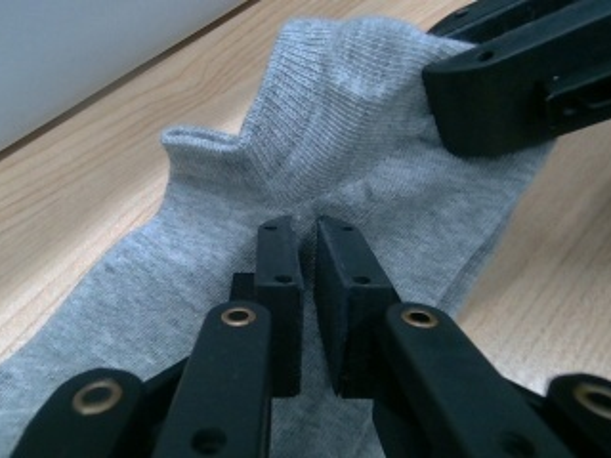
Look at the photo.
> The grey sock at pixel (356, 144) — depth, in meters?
0.088
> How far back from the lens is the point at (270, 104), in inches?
3.4
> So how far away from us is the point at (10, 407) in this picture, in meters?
0.083
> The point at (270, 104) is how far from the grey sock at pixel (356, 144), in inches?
0.8
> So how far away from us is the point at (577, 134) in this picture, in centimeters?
15.6
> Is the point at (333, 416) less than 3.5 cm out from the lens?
no
